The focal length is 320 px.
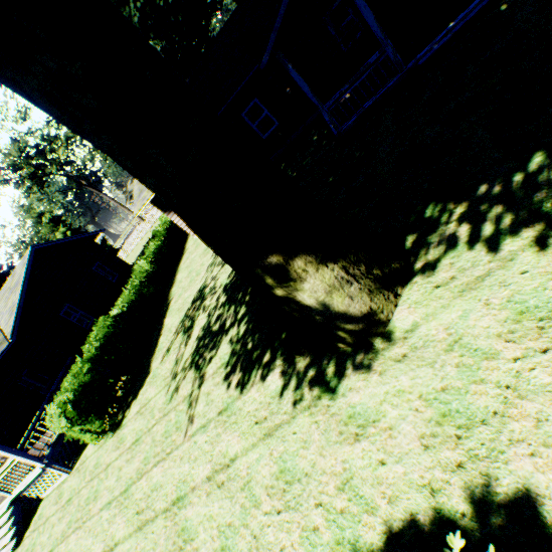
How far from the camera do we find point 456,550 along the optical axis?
2.64 meters

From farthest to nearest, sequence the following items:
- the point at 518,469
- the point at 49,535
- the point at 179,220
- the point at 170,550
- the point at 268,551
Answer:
1. the point at 179,220
2. the point at 49,535
3. the point at 170,550
4. the point at 268,551
5. the point at 518,469

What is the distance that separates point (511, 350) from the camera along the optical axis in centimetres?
379

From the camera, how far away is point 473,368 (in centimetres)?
395

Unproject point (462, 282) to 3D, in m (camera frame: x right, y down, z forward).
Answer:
(2.67, 0.09, 4.78)

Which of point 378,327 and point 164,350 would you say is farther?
point 164,350

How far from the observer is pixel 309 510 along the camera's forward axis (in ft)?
14.1

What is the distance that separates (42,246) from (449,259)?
67.4ft

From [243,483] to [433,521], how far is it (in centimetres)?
319

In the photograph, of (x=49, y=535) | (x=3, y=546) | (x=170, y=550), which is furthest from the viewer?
(x=3, y=546)

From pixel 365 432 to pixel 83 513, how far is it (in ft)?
31.5

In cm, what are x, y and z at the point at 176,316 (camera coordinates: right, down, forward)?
(-432, 175, 1363)

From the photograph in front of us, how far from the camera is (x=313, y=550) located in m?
3.95

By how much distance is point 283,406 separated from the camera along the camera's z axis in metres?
5.83

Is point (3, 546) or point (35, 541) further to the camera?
point (3, 546)

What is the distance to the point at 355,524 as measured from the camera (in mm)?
3803

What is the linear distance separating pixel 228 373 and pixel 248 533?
11.6ft

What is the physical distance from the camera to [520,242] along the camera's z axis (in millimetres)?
4511

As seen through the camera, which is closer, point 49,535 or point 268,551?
point 268,551

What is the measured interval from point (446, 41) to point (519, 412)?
11029mm

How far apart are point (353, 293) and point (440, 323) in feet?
4.10

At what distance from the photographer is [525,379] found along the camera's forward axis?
352cm

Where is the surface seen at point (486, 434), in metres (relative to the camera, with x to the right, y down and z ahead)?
(2.21, 1.68, 3.46)
